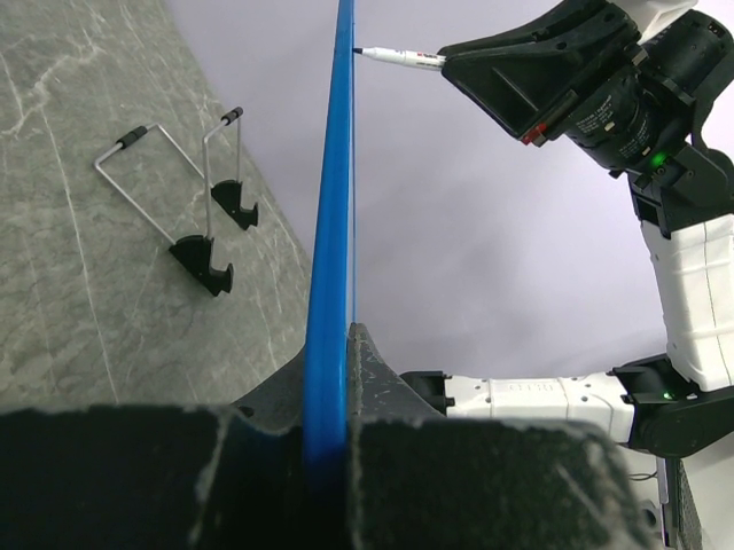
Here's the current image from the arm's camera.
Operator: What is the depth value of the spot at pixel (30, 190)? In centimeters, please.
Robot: 34.0 cm
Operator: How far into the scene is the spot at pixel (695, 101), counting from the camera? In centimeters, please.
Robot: 35.0 cm
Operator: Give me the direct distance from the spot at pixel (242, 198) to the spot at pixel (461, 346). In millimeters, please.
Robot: 449 mm
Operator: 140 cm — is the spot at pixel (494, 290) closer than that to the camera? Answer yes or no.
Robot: yes
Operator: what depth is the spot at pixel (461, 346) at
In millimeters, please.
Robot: 801 mm
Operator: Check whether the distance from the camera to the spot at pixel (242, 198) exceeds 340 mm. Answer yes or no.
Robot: yes
